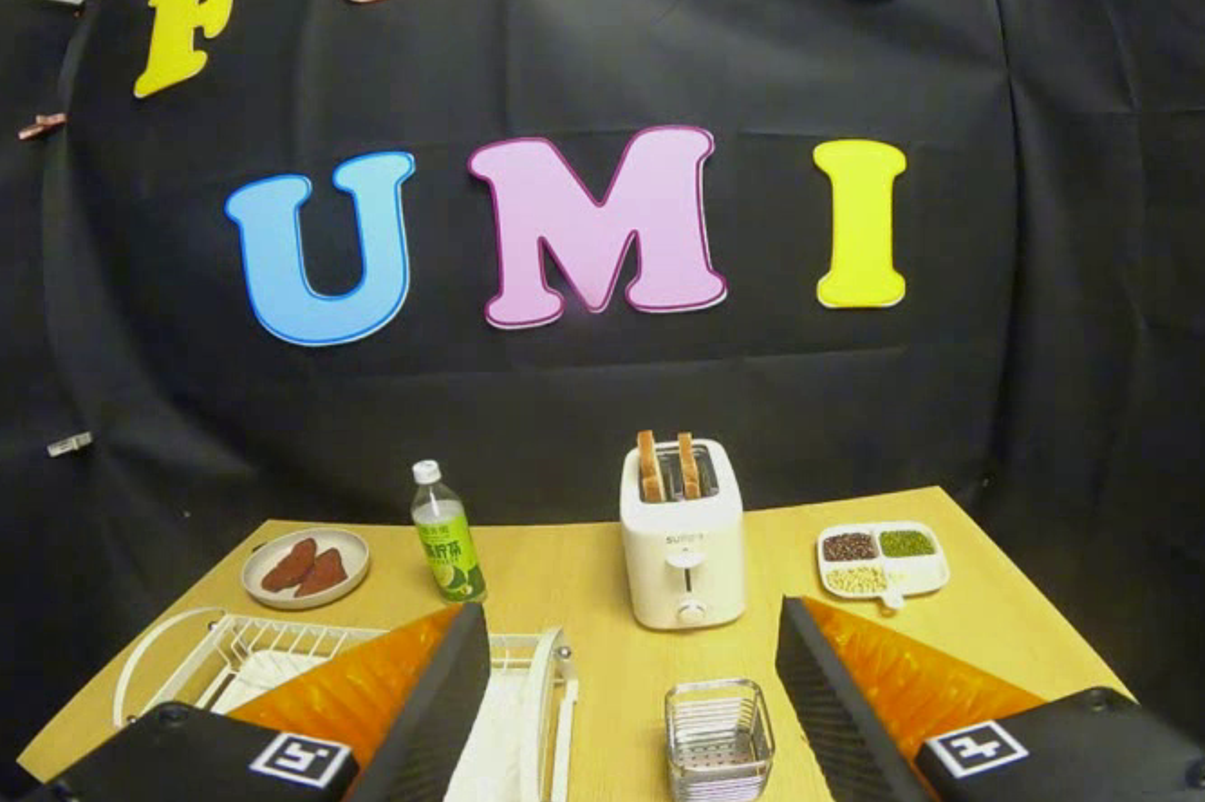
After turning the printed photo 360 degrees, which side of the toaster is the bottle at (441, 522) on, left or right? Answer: left
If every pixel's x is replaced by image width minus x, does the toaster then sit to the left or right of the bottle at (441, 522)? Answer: left
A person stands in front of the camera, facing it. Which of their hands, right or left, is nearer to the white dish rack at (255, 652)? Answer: right
